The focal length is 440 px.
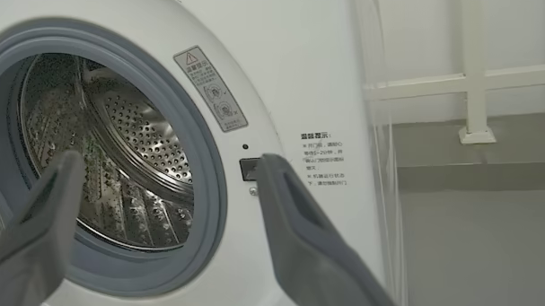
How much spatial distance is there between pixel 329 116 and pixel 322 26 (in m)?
0.07

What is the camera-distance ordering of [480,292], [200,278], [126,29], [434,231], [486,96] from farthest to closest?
[486,96], [434,231], [480,292], [200,278], [126,29]

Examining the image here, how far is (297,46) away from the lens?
1.021 ft

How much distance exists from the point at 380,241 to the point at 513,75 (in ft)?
2.77

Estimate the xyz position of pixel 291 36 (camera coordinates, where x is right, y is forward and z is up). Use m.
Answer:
(0.013, 0.309, 0.080)

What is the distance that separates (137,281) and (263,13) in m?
0.34

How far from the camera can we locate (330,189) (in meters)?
0.36

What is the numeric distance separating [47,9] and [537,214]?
3.242ft

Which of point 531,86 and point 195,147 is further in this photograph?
point 531,86

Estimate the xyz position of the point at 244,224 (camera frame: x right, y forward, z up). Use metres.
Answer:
(-0.026, 0.418, -0.064)

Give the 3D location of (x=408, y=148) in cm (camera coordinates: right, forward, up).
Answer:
(30.5, 114.3, 1.5)

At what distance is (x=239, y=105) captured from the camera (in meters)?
0.36

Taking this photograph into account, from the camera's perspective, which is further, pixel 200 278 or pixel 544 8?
pixel 544 8

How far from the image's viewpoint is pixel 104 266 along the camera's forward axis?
52.1 centimetres

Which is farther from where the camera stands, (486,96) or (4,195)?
(486,96)

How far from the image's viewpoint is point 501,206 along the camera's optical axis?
3.428 ft

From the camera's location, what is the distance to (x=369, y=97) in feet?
1.11

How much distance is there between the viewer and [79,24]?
35.4 centimetres

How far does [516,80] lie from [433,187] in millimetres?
284

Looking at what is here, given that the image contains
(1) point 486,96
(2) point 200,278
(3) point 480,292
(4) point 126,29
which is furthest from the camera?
(1) point 486,96

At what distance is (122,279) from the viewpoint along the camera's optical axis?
19.86 inches

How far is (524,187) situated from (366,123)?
2.865 ft

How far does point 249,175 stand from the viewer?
387 mm
